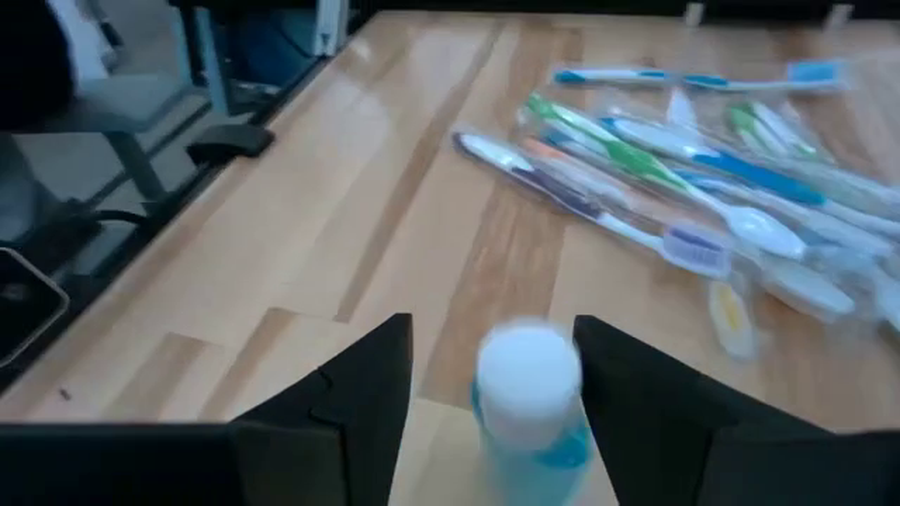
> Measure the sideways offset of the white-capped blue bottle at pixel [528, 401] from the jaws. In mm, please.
right: 4 mm
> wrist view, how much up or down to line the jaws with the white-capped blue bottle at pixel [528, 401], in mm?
down: 1 mm
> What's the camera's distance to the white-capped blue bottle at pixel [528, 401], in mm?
87 mm
